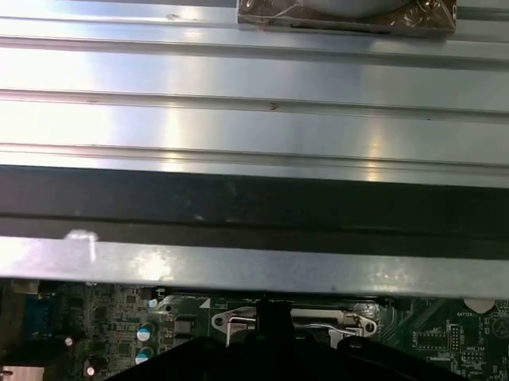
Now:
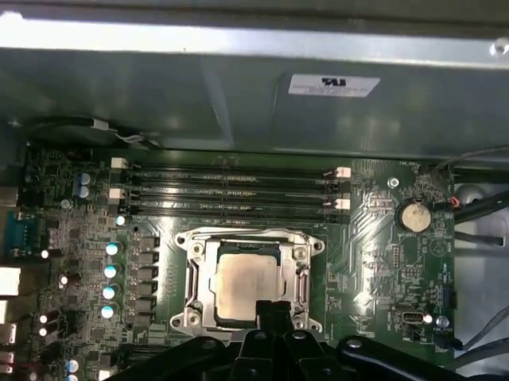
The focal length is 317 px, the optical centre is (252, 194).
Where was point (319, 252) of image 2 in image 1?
[371, 333]
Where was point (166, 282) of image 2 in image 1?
hidden
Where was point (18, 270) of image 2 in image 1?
[42, 369]
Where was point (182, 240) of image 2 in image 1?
[220, 320]
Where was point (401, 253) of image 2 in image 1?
[461, 334]
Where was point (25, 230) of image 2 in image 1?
[45, 312]
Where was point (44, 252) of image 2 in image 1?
[68, 340]
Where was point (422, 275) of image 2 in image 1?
[484, 359]
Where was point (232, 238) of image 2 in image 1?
hidden
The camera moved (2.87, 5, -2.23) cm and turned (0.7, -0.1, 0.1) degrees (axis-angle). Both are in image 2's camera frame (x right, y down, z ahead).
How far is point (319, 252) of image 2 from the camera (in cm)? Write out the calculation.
In image 1: (371, 333)
Lens distortion: small
With the camera's turn undone = (371, 333) rotated by (-0.7, 0.1, -0.1) degrees = (373, 338)
Parallax in y = 338 - 252 = 86 px
Pixels from centre = 338 - 194 = 144 px
Depth = (focal length * move down - pixels from centre * move ahead) / parallax = (317 * 5 - 144 * (-2.23)) / 86 = (1585 - (-321.12)) / 86 = 1906.12 / 86 = 22.2 cm
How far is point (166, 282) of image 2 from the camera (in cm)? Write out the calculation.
In image 1: hidden, so can't triangulate
Depth by eye: about 21.5 cm
